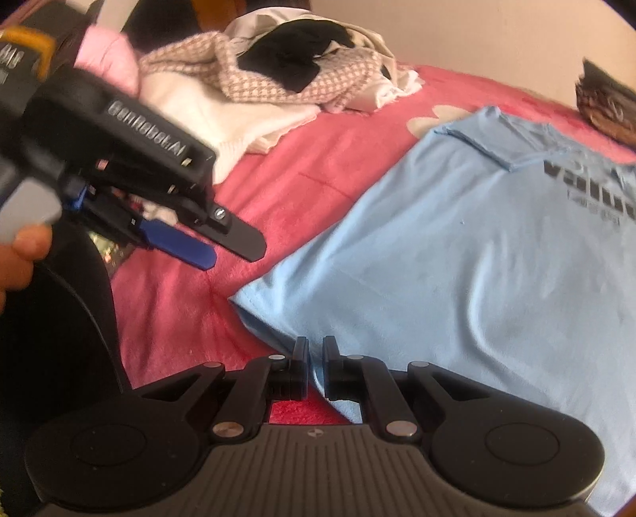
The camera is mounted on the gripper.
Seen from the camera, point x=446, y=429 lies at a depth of 5.3 cm.
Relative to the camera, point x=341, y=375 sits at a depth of 9.6 cm.
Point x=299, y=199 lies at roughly 26.3 cm from the camera.
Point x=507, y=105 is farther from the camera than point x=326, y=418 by 30.9 cm.
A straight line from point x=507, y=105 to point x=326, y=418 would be 66.2 cm long.
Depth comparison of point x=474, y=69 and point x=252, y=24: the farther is point x=474, y=69.
